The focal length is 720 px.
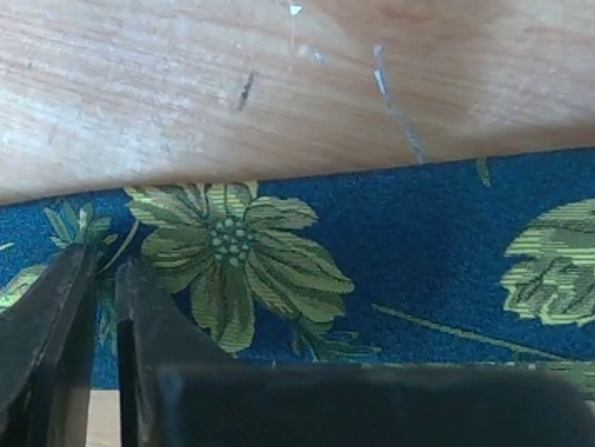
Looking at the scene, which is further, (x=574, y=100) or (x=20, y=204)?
(x=20, y=204)

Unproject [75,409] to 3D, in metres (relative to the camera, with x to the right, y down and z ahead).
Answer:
(-0.037, 0.031, 0.117)

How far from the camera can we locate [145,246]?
14.3 centimetres

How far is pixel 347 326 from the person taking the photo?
0.14 metres

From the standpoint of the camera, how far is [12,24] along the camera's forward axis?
138 millimetres

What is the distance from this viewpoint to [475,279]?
0.13 metres

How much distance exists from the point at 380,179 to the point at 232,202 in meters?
0.03

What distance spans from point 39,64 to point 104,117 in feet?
0.06

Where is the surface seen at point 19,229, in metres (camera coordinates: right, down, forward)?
(-0.060, 0.002, 0.148)

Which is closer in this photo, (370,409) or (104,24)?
(370,409)

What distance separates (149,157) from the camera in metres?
0.14

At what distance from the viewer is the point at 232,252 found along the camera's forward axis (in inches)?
5.51

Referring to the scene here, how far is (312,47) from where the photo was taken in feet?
0.43

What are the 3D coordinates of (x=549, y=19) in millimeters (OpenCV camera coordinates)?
(39, -33, 123)

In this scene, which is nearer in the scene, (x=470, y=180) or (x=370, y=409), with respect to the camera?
(x=370, y=409)

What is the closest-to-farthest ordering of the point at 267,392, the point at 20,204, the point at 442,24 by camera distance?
the point at 267,392 → the point at 442,24 → the point at 20,204

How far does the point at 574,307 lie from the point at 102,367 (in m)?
0.09

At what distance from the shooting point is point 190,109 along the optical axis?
0.453 ft

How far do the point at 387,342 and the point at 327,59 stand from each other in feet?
0.17

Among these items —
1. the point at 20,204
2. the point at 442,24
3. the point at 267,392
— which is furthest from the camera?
the point at 20,204

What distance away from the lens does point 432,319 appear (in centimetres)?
13.7

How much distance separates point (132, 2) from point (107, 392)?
3.54 inches
